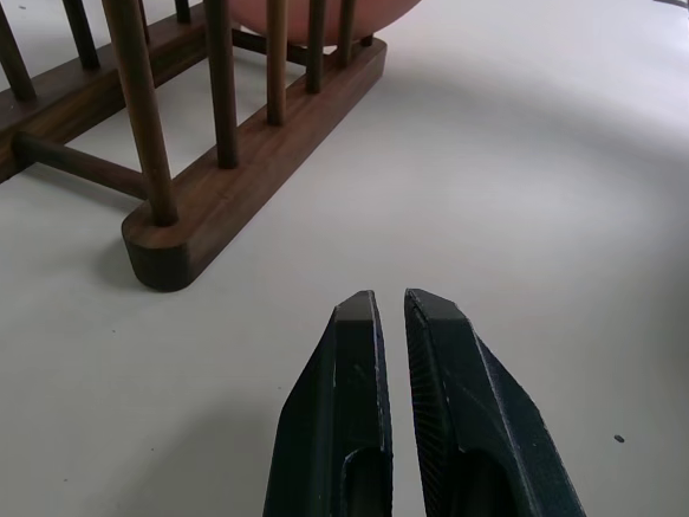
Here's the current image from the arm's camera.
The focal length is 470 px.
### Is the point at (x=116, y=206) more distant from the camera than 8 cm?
yes

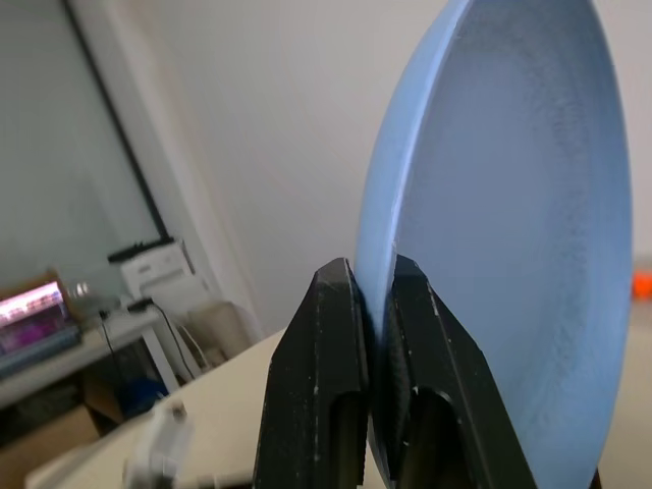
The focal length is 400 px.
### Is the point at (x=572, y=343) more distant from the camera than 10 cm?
yes

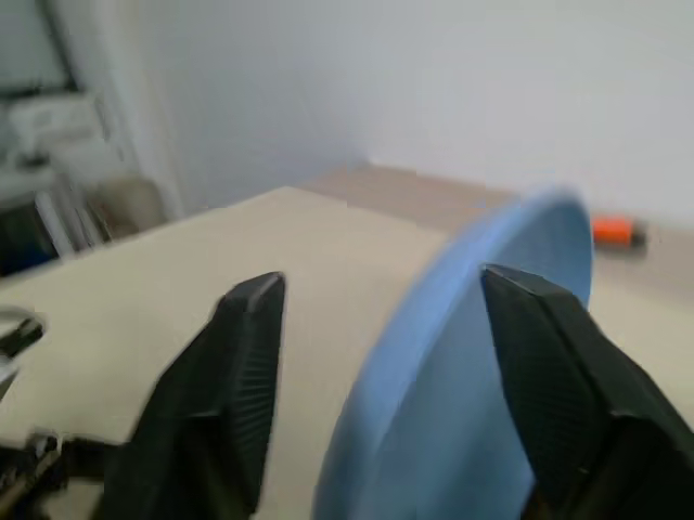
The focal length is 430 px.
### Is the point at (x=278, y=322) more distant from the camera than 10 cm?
no

